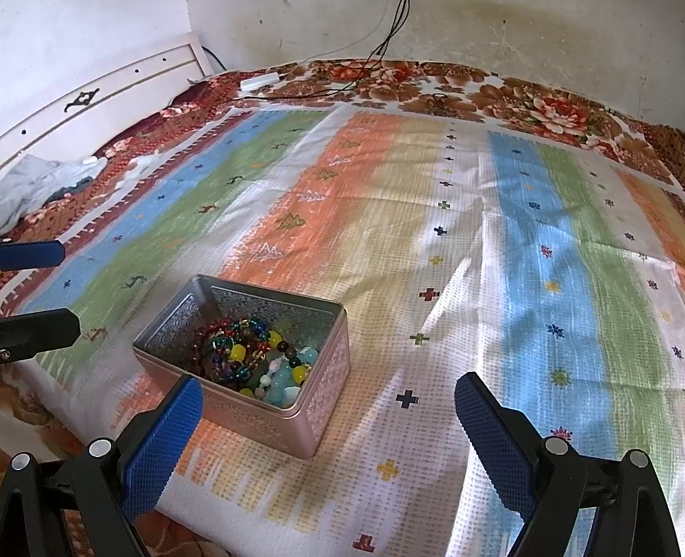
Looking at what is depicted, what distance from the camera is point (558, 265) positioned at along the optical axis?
33.7 cm

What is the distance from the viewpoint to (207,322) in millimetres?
283

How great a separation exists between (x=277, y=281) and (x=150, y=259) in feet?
0.612

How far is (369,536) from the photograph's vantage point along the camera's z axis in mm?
160

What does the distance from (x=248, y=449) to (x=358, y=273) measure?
0.679ft

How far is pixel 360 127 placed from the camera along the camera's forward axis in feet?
2.184

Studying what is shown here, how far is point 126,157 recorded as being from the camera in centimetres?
68.5

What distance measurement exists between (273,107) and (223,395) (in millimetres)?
869

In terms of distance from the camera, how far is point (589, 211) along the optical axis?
429mm

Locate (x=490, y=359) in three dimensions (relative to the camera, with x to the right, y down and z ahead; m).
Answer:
(0.128, 0.069, 0.259)

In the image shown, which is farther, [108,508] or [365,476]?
[365,476]

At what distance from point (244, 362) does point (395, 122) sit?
2.077 feet

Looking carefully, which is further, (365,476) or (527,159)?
(527,159)

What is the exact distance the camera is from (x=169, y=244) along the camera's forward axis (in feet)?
1.321

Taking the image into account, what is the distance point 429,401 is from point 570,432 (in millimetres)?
129

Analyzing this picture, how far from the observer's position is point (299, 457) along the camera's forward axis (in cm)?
20.4

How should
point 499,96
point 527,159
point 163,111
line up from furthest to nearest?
point 163,111, point 499,96, point 527,159

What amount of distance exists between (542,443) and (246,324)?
245 millimetres

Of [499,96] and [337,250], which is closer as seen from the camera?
[337,250]

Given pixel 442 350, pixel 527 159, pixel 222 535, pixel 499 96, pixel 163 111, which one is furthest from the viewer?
pixel 163 111

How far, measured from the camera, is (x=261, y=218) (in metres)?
0.434

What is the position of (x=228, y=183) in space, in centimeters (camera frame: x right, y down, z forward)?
(-18.8, -15.9, 51.4)

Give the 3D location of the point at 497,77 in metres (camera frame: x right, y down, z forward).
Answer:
(0.482, -0.627, 0.805)
